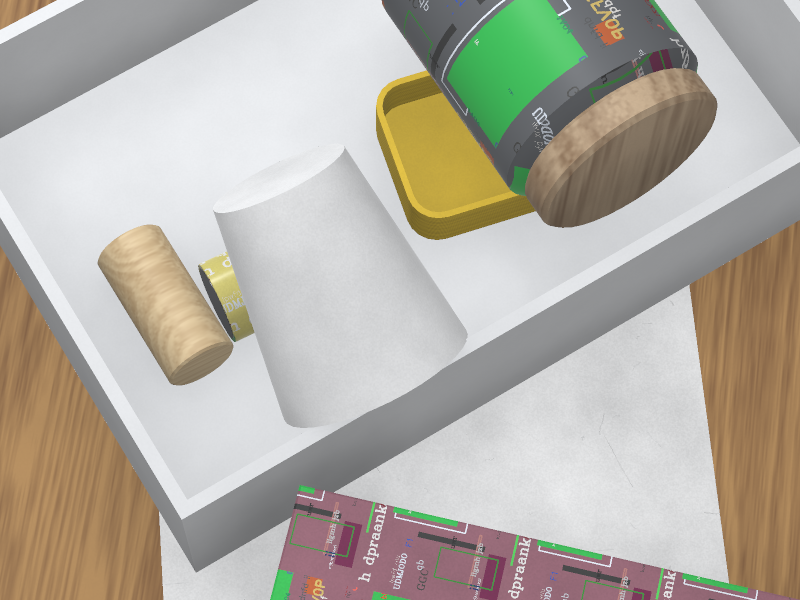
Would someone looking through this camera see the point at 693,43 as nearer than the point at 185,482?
No

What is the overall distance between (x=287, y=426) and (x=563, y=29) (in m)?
0.187

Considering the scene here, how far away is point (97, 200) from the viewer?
3.170 feet

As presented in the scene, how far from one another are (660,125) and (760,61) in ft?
0.344

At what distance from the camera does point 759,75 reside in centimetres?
98.0

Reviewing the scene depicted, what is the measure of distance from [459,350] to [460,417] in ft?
0.263

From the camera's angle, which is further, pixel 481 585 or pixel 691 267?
pixel 691 267

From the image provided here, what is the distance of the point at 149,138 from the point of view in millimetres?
976

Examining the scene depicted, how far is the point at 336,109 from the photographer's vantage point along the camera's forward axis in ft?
3.220

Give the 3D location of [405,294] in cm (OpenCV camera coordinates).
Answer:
(0.2, -0.2, 85.1)

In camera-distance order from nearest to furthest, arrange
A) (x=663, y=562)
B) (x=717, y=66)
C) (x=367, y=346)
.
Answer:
(x=367, y=346), (x=663, y=562), (x=717, y=66)

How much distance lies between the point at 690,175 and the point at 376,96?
0.130 metres

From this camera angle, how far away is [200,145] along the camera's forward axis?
0.975 m

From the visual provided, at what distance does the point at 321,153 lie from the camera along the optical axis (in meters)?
0.866

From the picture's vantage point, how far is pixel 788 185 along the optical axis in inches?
36.07

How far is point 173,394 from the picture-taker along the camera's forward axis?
93.8cm

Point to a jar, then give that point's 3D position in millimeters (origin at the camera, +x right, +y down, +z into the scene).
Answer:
(566, 94), at (60, -74, 871)

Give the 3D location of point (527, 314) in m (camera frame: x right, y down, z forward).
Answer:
(0.046, 0.005, 0.875)
